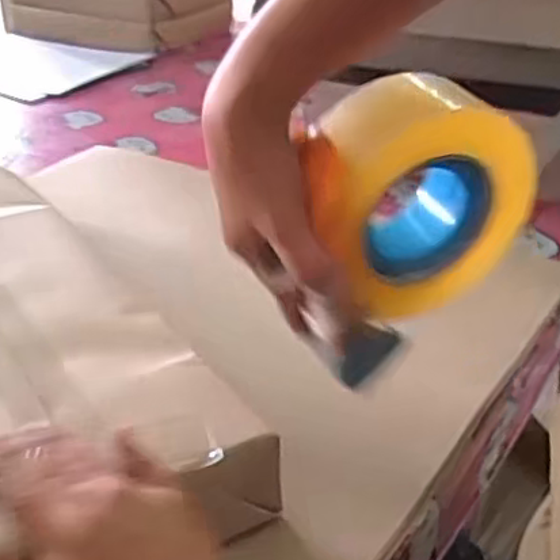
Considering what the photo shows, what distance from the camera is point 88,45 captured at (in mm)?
1483

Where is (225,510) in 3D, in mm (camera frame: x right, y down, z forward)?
(-32, 137, 446)

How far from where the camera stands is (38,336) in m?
0.522

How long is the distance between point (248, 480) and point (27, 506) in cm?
13.1

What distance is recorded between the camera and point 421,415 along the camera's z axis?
674 millimetres

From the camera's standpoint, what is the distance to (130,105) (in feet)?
3.909

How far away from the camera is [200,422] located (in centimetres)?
45.2

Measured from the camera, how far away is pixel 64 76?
4.832 ft

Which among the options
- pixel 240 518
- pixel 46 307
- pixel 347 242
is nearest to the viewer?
pixel 347 242

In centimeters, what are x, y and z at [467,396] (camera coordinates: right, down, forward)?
(16.5, 10.5, 69.5)

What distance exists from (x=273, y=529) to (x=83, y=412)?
134mm

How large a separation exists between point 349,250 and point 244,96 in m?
0.090

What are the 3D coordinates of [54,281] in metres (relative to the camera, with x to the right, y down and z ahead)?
(-0.175, 0.001, 0.588)

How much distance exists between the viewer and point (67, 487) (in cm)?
38.2

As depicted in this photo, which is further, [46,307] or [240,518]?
[46,307]

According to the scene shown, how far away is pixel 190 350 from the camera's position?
0.513 meters

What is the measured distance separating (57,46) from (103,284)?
104.8 centimetres

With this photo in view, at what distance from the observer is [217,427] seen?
44.9cm

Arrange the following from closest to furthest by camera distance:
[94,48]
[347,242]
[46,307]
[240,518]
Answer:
1. [347,242]
2. [240,518]
3. [46,307]
4. [94,48]

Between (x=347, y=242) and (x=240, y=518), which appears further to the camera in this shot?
(x=240, y=518)

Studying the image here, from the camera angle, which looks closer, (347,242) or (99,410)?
(347,242)

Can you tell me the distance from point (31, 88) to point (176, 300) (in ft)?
3.379

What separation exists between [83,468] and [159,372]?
0.104 meters
